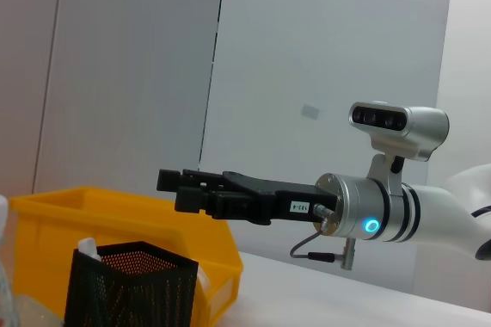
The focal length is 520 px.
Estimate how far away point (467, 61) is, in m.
2.43
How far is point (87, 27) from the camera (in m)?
0.67
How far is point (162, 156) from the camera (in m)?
0.87
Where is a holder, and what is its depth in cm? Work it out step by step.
Location: (129, 288)
Edges: (69, 284), (195, 284)
Apparent size = 195 - 69 = 126 px
Physical size: about 9.6 cm
Depth = focal length * physical size / apparent size = 520 * 9.6 / 126 = 39.6 cm
